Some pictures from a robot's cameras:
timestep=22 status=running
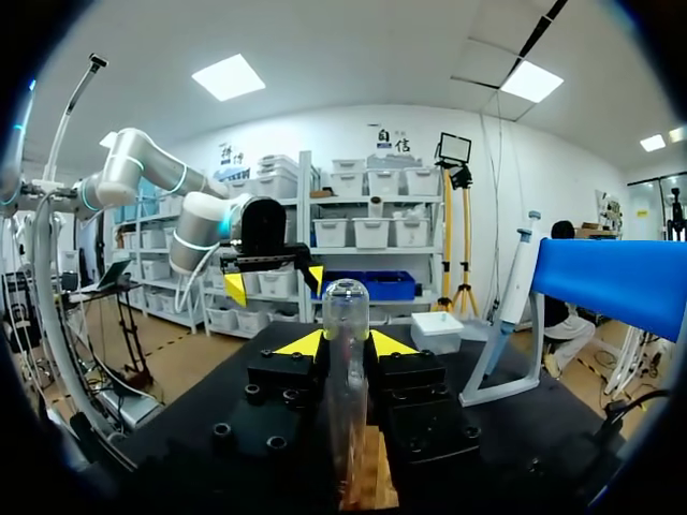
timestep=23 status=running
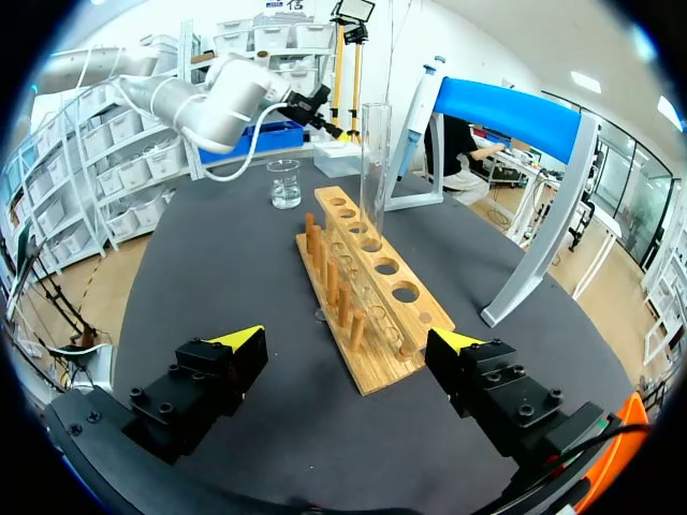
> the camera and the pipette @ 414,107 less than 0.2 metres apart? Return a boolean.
False
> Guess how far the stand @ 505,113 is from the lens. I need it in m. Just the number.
0.19
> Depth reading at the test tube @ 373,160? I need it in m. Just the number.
0.15
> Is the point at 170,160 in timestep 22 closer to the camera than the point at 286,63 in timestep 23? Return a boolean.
True
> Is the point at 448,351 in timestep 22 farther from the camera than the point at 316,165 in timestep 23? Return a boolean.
False
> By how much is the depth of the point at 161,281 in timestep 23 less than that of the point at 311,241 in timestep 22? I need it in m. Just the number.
1.65
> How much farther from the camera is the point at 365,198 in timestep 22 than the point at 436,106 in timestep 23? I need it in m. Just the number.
1.49
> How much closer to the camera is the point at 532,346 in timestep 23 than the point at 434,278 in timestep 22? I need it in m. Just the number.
1.97
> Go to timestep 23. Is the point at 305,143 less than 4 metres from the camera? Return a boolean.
True
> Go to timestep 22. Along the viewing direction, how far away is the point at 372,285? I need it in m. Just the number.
1.74
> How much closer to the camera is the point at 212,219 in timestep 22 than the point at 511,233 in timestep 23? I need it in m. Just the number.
1.14
